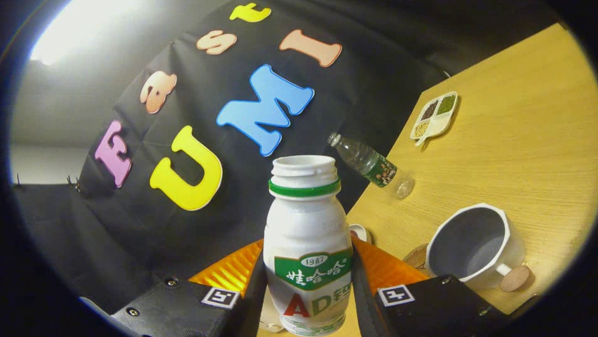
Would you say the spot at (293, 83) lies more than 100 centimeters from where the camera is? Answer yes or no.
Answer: no
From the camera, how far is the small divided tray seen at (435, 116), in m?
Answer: roughly 0.388 meters
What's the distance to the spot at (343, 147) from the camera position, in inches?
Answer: roughly 13.1 inches
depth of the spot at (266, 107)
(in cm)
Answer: roughly 73.9 centimeters
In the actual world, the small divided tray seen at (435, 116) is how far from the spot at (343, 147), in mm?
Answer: roughly 266 millimeters
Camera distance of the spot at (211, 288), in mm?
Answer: roughly 71 millimeters
